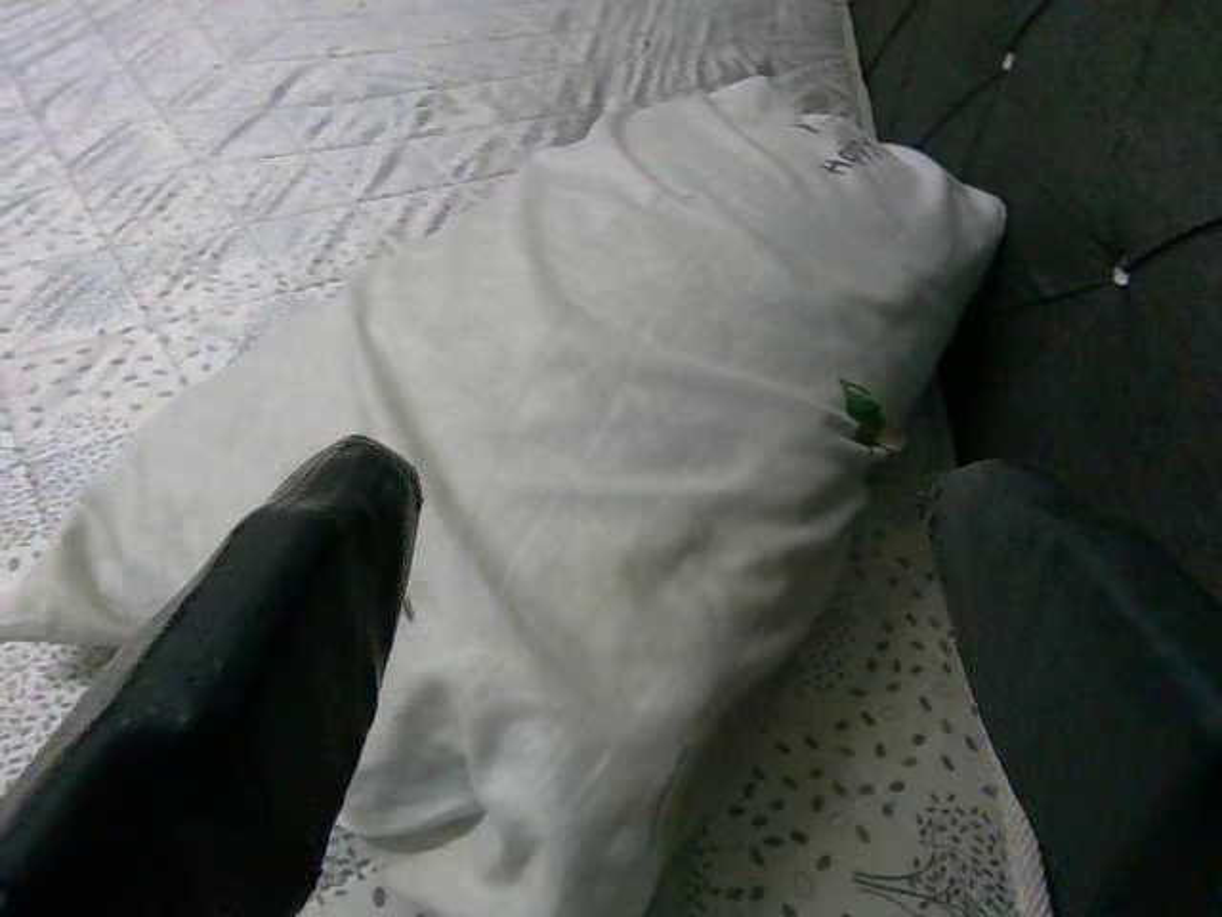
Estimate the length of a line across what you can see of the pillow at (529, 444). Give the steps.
Physical size ≈ 30.0 cm
Edges: (307, 311), (812, 614)
Size in the image = √((812 − 307)² + (614 − 311)²) = 589 px
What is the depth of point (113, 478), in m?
0.380
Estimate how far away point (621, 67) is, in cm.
96.4
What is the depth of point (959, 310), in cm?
53.5
